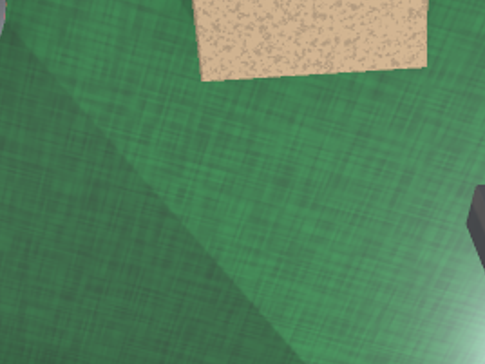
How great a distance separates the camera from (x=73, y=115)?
0.338 m

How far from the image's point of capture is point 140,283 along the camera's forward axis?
1.248 ft

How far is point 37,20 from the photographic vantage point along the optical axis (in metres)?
0.318

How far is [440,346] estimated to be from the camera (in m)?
0.395

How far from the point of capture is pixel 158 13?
1.038 feet

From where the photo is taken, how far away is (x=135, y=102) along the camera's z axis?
335 millimetres
